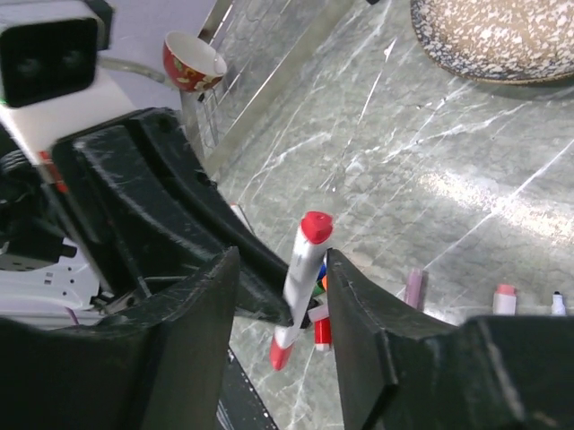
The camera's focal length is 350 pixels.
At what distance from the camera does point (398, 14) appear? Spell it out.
Three hundred eighty millimetres.

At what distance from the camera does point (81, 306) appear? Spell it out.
Four hundred ninety millimetres.

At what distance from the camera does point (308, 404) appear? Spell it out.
Three hundred fifty-one millimetres.

